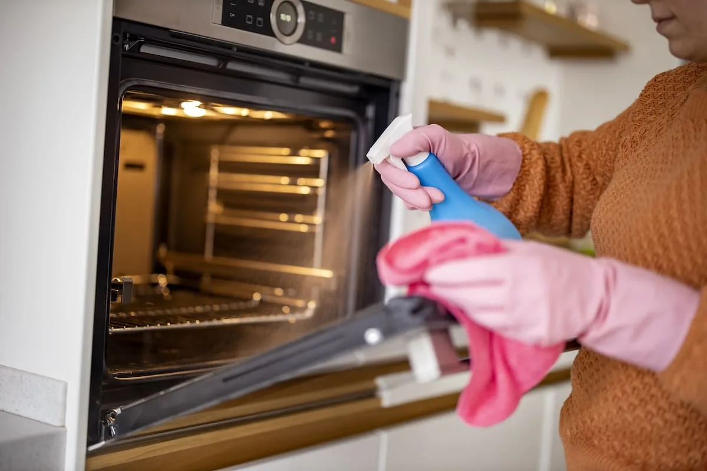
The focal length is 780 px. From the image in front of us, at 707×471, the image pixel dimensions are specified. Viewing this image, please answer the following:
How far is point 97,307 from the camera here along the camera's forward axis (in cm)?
91

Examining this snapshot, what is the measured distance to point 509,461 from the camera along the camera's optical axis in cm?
165

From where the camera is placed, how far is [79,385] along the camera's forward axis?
901 mm

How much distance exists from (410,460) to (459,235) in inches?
31.0

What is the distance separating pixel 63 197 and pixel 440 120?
4.13 ft

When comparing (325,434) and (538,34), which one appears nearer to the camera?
(325,434)

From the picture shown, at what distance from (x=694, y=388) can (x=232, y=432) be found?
63cm

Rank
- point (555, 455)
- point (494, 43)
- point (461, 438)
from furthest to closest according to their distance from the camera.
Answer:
point (494, 43), point (555, 455), point (461, 438)

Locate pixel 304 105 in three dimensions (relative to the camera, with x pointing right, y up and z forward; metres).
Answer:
(-0.07, 0.20, 1.19)

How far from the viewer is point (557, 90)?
93.8 inches

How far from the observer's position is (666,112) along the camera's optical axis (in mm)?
928

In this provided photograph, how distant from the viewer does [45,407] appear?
0.93 meters

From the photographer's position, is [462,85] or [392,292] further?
[462,85]

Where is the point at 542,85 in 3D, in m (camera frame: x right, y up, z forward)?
(0.58, 0.46, 2.36)

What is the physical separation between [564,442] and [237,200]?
2.75 feet

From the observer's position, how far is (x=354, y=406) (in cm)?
125

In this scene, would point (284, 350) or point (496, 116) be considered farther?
point (496, 116)

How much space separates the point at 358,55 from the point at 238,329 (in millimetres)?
528

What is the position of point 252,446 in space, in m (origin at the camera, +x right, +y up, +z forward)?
(-0.14, -0.29, 1.08)

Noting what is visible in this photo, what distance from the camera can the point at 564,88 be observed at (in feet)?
7.78

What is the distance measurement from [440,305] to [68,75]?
55 cm

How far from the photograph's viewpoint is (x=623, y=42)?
7.29ft

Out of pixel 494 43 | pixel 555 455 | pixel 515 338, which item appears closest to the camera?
pixel 515 338
